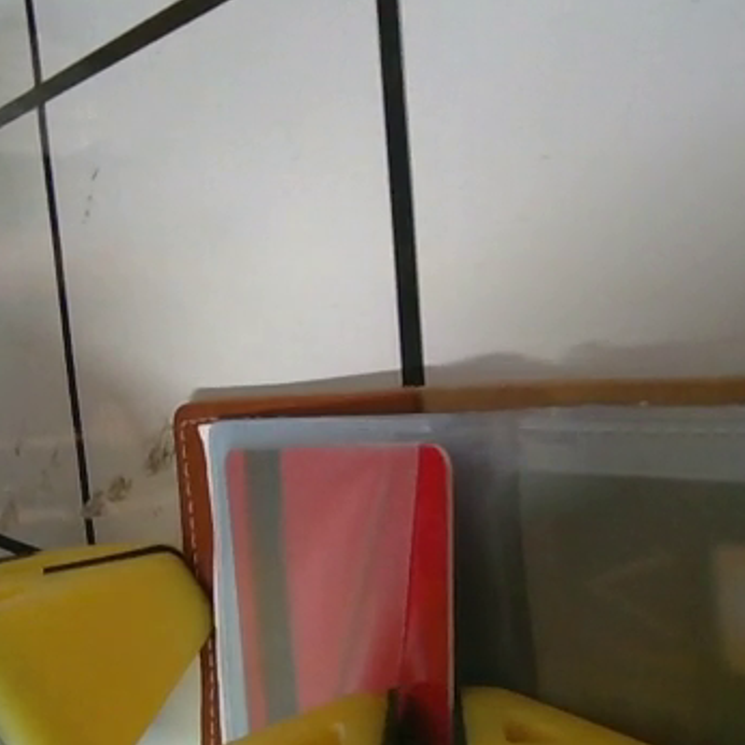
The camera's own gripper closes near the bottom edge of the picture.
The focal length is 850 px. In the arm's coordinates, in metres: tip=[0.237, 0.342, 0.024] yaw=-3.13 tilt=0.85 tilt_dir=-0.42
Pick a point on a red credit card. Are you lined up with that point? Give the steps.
Red credit card: at (343, 565)
Spot straight below the gripper: (425, 736)
Gap right in the picture ≈ -0.023 m
Gap up in the picture ≈ 0.012 m
Picture right, in the arm's axes = (cos(yaw), sin(yaw)) = (cos(-3.13), sin(-3.13)) = (-1.000, -0.012)
Picture up, in the arm's axes = (-sin(yaw), cos(yaw)) = (0.012, -1.000)
Move = gap right * picture right + gap up * picture up = -0.023 * (-1.000, -0.012) + 0.012 * (0.012, -1.000) = (0.023, -0.012) m
New position = tip + move = (0.237, 0.342) + (0.023, -0.012) = (0.260, 0.330) m
Length of the move = sqrt(0.023^2 + (-0.012)^2) = 0.026 m
Lined up (within 0.02 m)? 0.026 >= 0.02, so no
